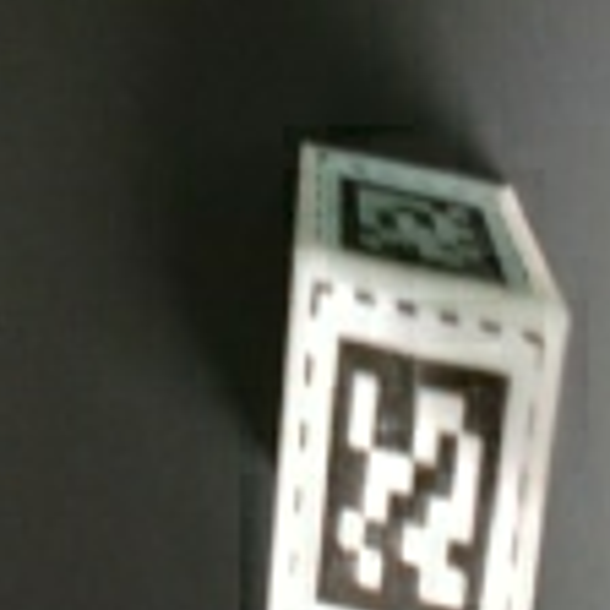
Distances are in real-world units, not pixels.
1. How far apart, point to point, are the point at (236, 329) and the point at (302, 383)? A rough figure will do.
0.03 metres
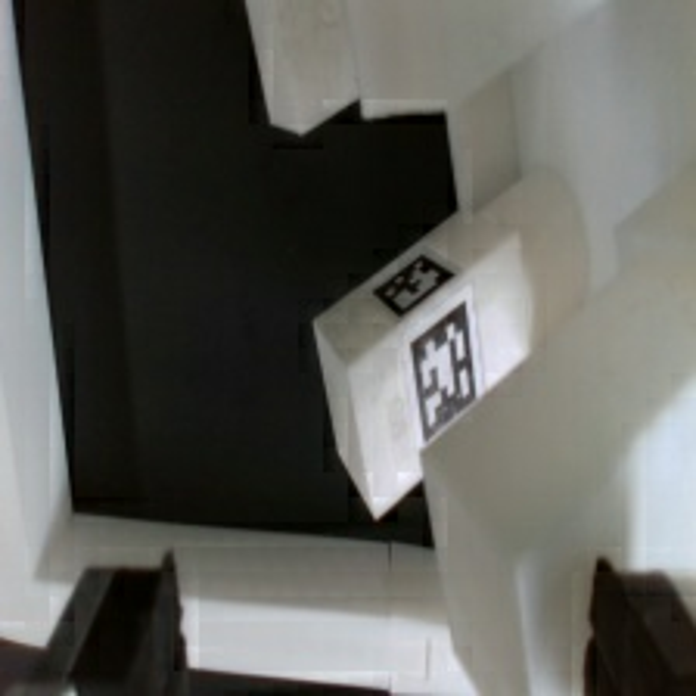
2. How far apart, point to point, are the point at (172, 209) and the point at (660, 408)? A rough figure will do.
0.17 metres
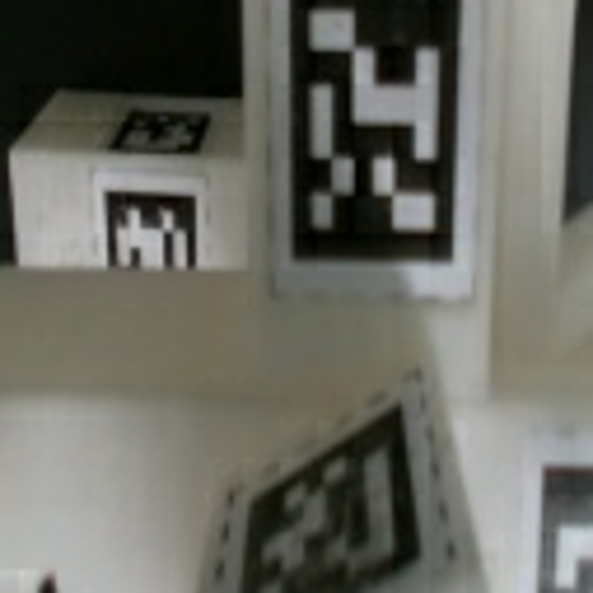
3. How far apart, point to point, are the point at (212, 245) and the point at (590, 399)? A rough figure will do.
0.09 metres
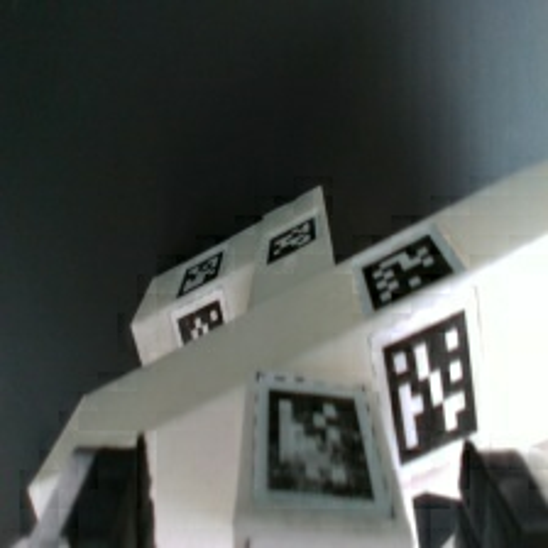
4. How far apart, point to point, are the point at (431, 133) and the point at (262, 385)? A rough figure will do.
0.13 metres
